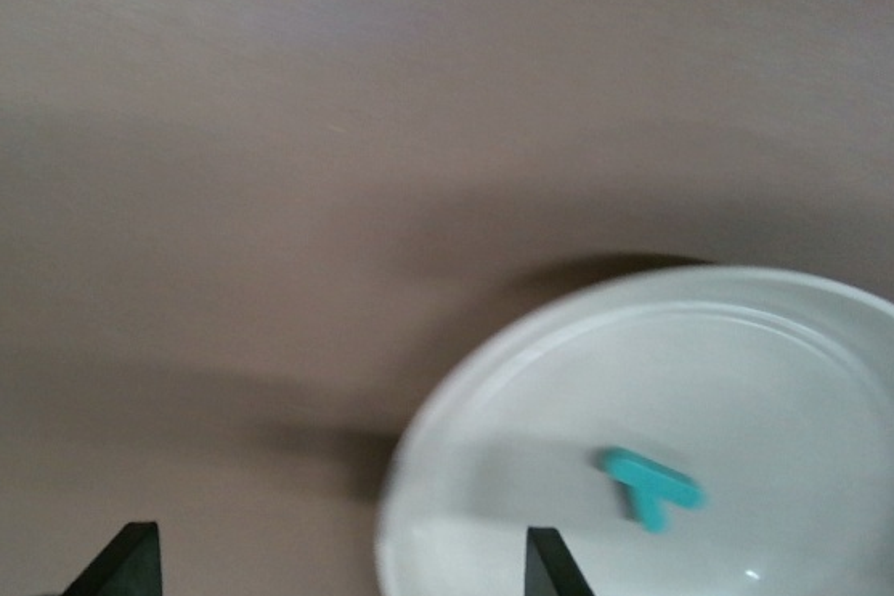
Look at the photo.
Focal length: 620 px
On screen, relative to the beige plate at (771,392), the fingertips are lower.
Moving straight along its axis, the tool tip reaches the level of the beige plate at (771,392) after 39 mm.
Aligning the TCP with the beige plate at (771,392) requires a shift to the right.
